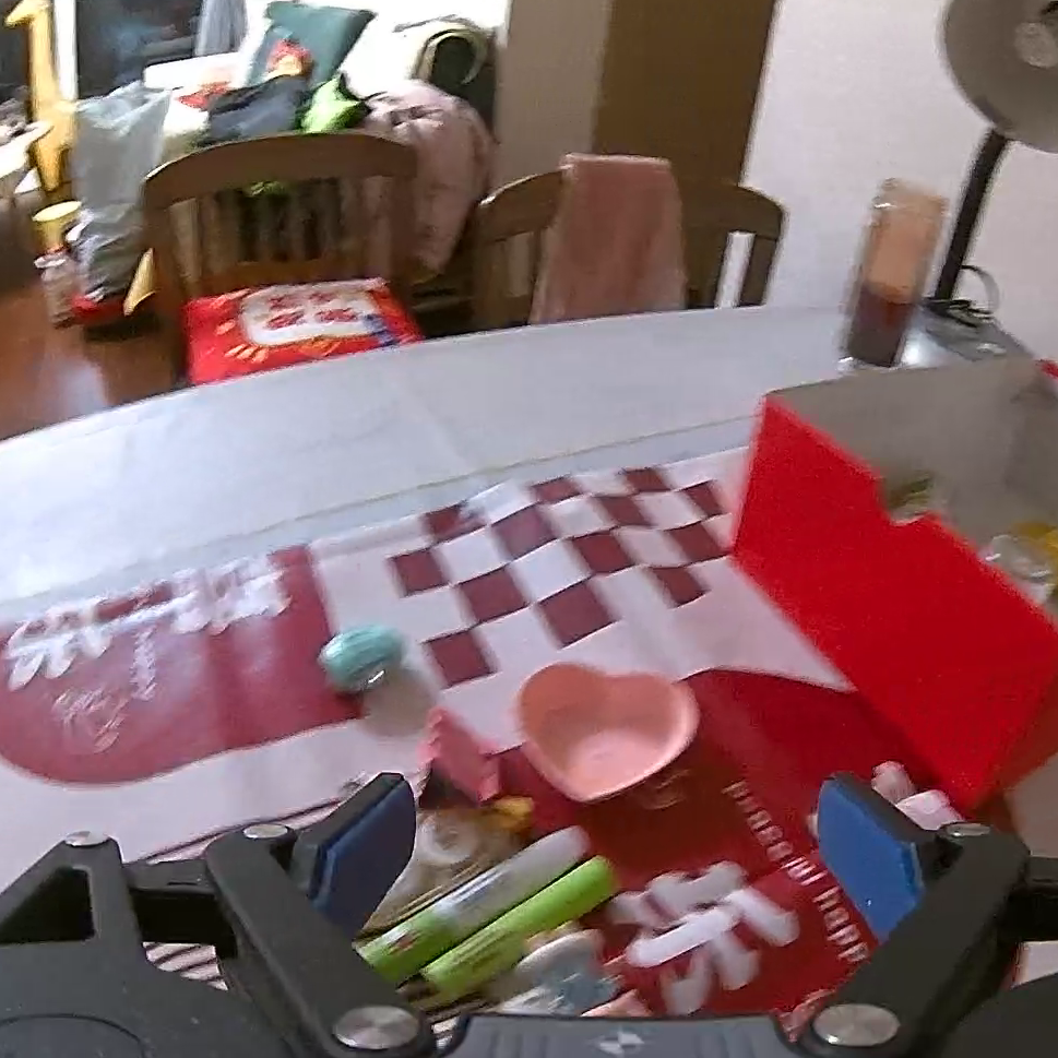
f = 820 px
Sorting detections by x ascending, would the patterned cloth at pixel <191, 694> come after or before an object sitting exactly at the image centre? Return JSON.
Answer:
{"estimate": "before"}
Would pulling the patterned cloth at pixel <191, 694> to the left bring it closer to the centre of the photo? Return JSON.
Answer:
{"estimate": "no"}
